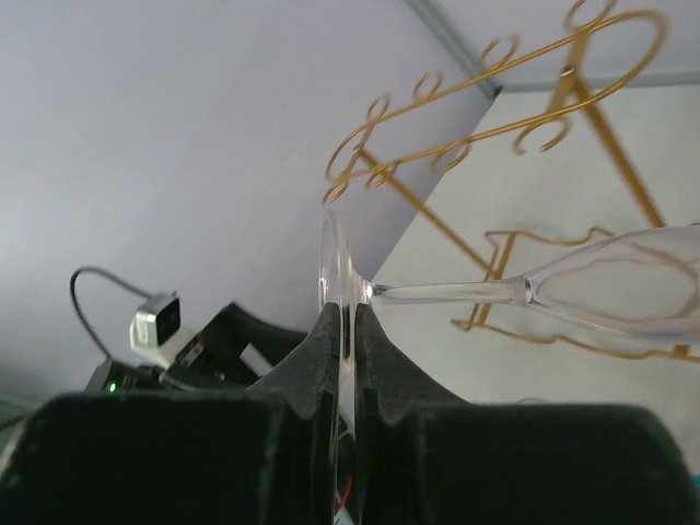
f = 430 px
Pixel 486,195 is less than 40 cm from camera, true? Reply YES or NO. NO
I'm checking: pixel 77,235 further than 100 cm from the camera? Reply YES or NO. NO
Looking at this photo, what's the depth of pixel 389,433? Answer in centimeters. Pixel 389,433 has a depth from the camera of 4.2 cm.
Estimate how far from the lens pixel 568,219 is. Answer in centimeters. Along the camera's viewing axis, pixel 568,219 is 62.2 cm out.
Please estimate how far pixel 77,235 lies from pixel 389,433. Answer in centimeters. In the real scene, pixel 77,235 and pixel 389,433 are separated by 82.2 cm, point to point.
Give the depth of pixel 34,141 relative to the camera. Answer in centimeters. By my estimate, pixel 34,141 is 64.8 cm from the camera.
